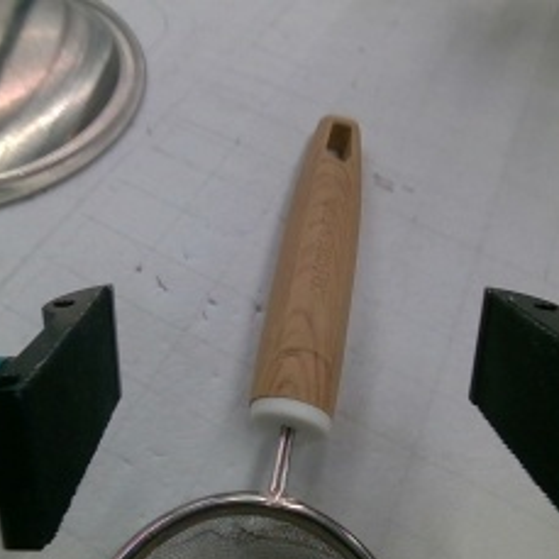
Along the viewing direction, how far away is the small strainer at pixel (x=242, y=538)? approx. 0.098 m
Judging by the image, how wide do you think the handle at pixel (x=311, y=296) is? approx. 0.023 m
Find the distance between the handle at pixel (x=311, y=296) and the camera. approx. 0.144 m
